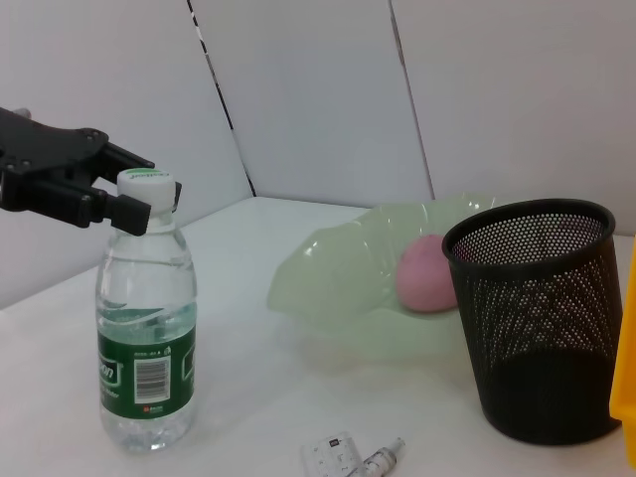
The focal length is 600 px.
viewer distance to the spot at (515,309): 285 millimeters
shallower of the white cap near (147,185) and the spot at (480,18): The white cap near (147,185)
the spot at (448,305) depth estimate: 443 millimeters
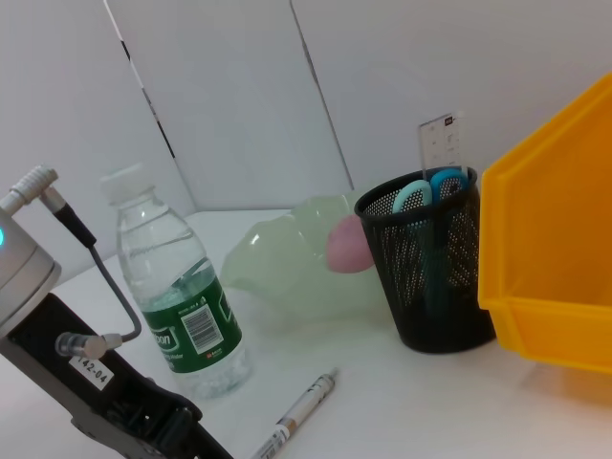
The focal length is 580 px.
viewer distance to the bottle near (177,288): 404 millimeters
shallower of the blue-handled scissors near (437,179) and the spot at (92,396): The spot at (92,396)
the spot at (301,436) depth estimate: 355 millimeters
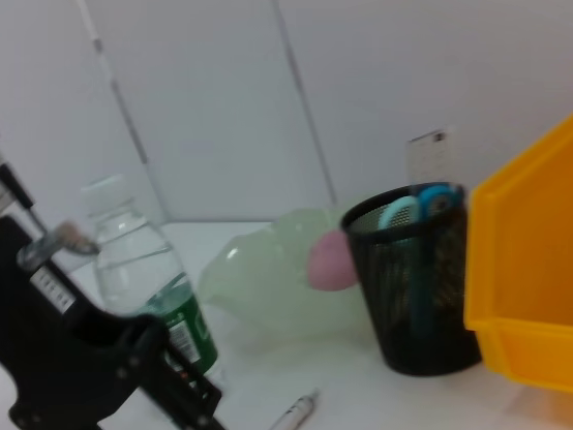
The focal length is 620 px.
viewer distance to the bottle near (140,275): 419 millimeters
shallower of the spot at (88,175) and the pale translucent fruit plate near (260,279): The pale translucent fruit plate near (260,279)
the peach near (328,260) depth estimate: 537 millimeters
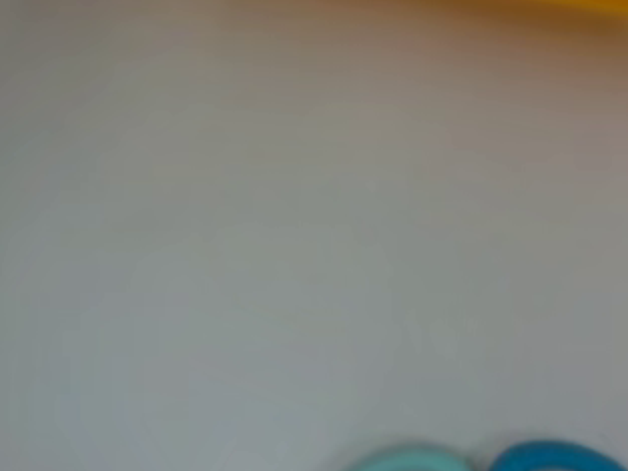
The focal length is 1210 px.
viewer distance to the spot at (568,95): 202 millimeters
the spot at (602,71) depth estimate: 202 millimeters
